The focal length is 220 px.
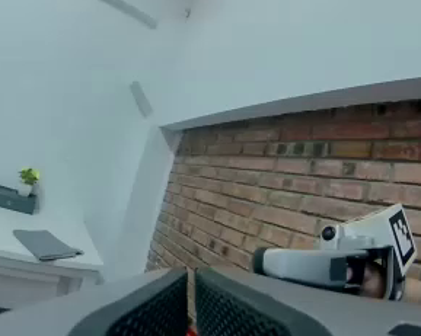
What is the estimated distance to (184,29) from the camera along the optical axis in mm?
1429

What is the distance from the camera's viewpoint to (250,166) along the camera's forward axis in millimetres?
841

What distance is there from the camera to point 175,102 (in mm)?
1174

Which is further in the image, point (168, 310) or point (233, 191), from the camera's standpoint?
point (233, 191)

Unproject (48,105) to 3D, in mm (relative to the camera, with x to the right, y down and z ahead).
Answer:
(-858, -335, 967)

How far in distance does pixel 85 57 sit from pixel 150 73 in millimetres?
410

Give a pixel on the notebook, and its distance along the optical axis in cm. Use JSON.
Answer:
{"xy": [44, 244], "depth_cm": 60.6}

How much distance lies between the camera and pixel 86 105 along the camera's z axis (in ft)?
3.606

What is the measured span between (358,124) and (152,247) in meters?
1.147

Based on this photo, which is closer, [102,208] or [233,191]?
[233,191]

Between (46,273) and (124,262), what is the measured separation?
59.9 cm

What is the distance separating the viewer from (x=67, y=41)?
98.9 centimetres

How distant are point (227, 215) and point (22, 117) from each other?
1.127m

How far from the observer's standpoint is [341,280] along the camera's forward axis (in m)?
0.161

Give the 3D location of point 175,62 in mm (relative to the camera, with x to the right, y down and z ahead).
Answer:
(-225, -715, 1369)

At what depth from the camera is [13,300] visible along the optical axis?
53.8 cm

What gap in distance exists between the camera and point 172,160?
130.8 cm

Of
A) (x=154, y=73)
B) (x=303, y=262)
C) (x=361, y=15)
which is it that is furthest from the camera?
(x=154, y=73)
